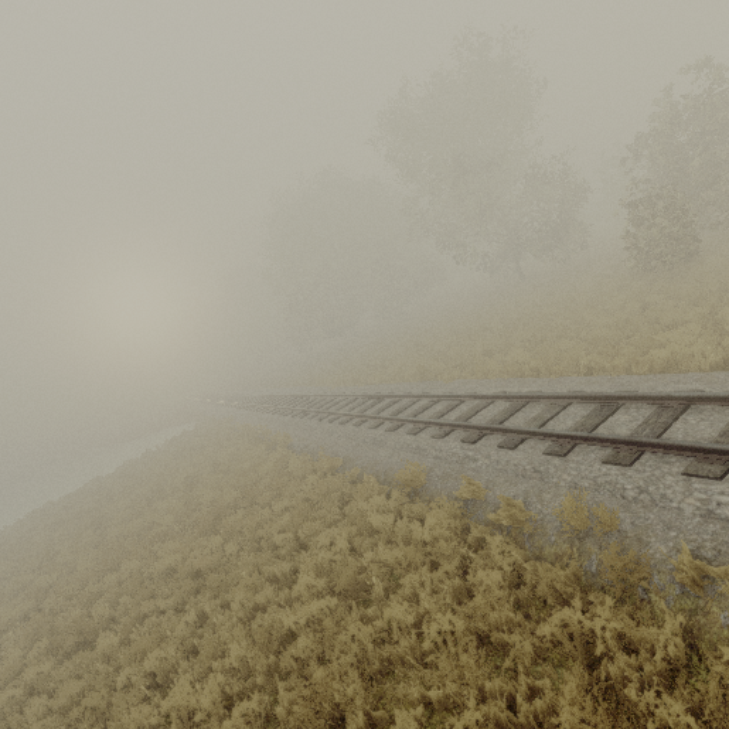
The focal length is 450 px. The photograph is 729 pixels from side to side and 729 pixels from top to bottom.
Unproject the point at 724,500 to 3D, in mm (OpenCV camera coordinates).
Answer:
(4464, 1666, 5776)

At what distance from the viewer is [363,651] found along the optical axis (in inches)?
262

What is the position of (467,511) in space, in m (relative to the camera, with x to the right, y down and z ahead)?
(1.90, 2.68, 8.58)

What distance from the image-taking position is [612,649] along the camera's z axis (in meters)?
5.10

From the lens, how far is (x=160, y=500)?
1921 cm

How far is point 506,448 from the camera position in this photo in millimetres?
9484

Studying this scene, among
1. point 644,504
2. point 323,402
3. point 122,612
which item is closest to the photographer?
point 644,504

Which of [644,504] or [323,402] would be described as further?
[323,402]

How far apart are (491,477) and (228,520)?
786 centimetres

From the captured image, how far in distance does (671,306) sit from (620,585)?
1191 cm

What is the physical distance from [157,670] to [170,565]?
4485mm

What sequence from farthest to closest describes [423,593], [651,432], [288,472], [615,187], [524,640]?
[615,187]
[288,472]
[651,432]
[423,593]
[524,640]

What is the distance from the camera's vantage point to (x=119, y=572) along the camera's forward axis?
1347 centimetres

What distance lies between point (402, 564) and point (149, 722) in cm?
433

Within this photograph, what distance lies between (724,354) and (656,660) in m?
7.65

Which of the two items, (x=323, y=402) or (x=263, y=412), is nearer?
(x=323, y=402)

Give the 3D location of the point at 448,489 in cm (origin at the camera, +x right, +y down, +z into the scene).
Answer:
(169, 250, 943)

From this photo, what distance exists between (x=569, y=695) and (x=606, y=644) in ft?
3.10

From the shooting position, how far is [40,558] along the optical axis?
61.9ft

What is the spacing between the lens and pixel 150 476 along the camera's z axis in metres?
24.9

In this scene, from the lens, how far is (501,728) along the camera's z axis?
16.6 ft

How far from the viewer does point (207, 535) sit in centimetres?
1368
